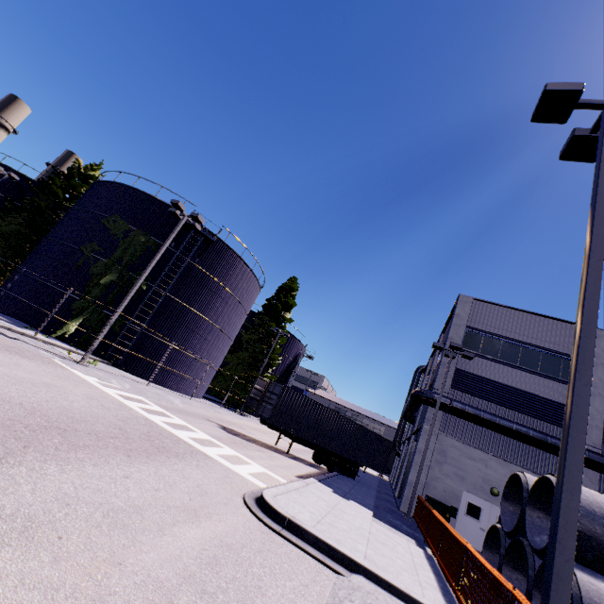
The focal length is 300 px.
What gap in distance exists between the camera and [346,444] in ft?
69.4

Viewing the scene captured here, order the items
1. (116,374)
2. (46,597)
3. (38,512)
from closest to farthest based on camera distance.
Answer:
(46,597) < (38,512) < (116,374)

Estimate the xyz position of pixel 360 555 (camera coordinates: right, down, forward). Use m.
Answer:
(1.29, 5.62, 6.70)

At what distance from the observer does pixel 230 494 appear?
24.6 feet

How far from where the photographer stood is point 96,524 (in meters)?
3.99

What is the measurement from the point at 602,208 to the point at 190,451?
37.6 feet

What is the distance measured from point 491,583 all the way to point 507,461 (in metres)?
15.5

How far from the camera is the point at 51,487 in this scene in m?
4.30

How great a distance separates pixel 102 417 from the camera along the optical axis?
8664 millimetres

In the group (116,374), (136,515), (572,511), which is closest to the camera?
(572,511)

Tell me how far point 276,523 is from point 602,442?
20651mm

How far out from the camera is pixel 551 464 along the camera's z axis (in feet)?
56.5

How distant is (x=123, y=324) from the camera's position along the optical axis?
21.0 m

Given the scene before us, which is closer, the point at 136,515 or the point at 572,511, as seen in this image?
the point at 572,511

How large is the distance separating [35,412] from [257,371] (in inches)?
1212

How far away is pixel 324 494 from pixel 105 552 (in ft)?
30.6

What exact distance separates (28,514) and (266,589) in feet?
10.7

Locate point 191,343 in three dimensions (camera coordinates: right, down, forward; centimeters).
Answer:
(-886, 335, 2412)

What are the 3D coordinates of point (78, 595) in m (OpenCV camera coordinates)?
(-2.11, 2.78, 2.86)

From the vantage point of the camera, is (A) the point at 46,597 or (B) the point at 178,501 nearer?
(A) the point at 46,597

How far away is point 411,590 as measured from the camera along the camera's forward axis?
19.9ft

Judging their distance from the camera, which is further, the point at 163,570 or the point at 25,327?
the point at 25,327

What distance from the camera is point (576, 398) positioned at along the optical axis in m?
3.86
